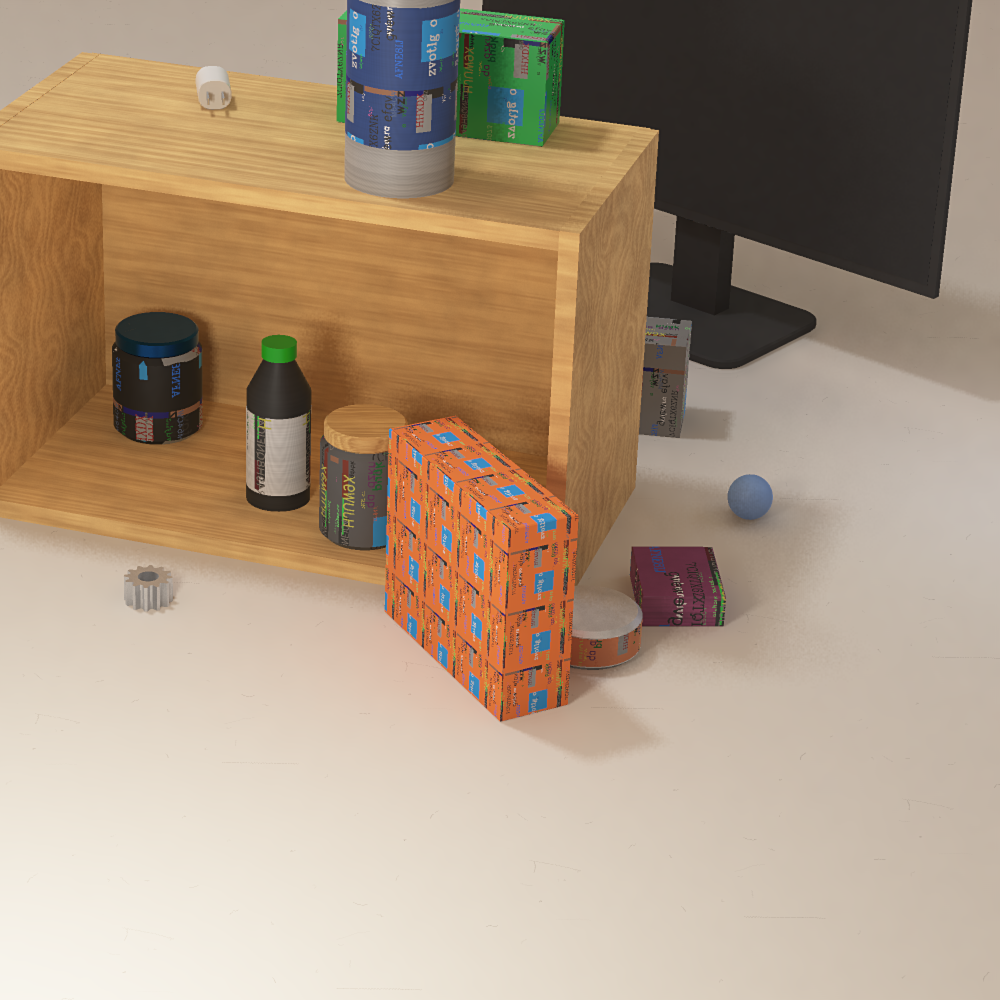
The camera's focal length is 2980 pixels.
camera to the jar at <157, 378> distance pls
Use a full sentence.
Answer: By my estimate, the jar at <157, 378> is 8.6ft from the camera.
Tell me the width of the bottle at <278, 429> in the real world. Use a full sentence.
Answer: The bottle at <278, 429> has a width of 0.2ft.
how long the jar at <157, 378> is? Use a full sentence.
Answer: Along its longest axis, the jar at <157, 378> measures 0.4ft.
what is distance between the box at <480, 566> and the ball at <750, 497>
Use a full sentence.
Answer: The straight-line distance between the box at <480, 566> and the ball at <750, 497> is 1.3ft.
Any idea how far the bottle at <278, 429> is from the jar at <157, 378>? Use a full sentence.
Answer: Measured point to point, the bottle at <278, 429> and the jar at <157, 378> are 0.5ft apart.
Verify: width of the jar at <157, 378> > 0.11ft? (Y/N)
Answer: Y
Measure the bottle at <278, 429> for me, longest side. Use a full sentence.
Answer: At full length, the bottle at <278, 429> measures close to 0.5ft.
